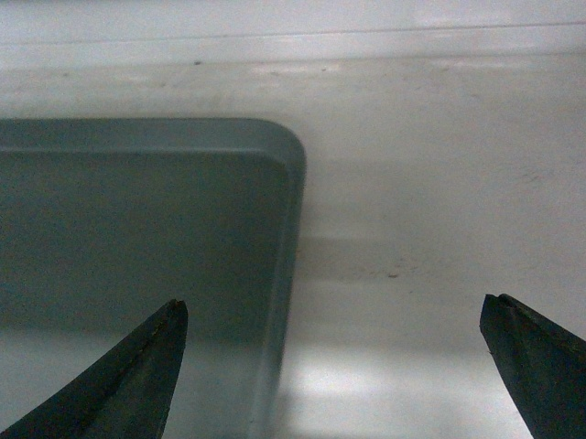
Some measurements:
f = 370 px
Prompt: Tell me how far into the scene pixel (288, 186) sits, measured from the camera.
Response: about 19cm

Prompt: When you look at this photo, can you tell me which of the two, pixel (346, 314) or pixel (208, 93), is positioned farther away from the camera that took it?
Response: pixel (208, 93)

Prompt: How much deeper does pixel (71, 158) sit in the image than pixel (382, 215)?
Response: about 5cm

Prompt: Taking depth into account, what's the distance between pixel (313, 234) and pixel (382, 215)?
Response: about 3cm

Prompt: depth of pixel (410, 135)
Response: about 20cm

